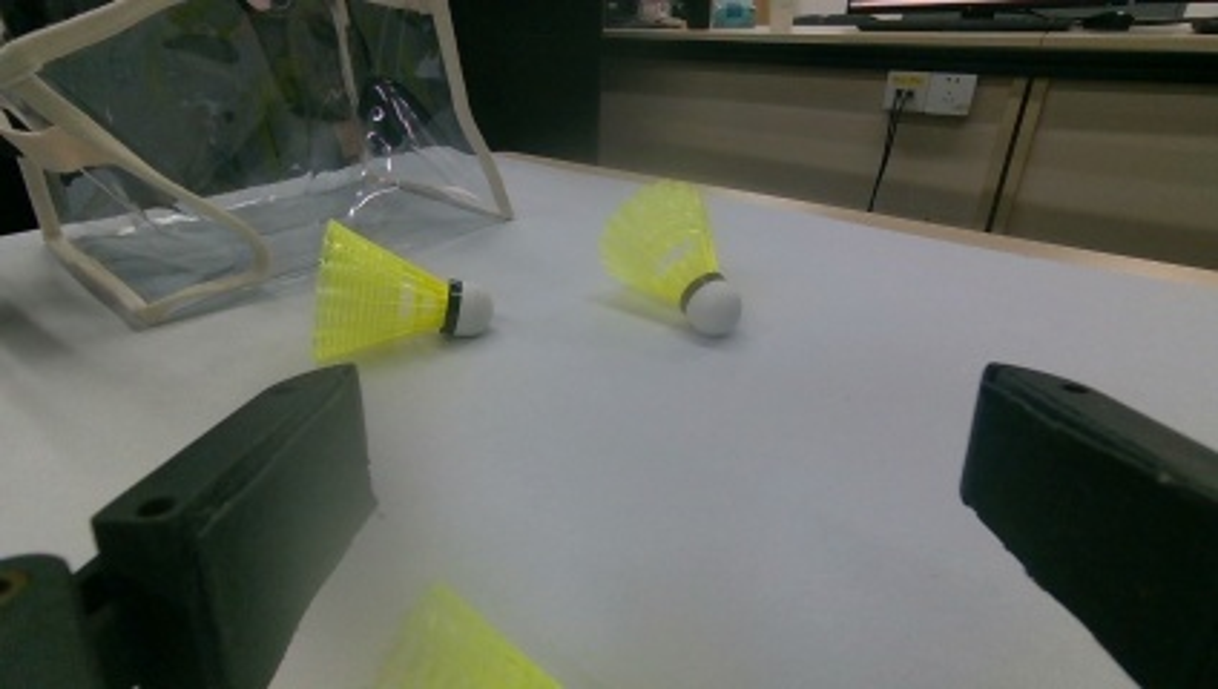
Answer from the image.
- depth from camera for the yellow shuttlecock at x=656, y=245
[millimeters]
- Around 313 mm
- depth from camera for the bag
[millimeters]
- Around 375 mm
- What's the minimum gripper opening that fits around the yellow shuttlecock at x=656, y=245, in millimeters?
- Around 48 mm
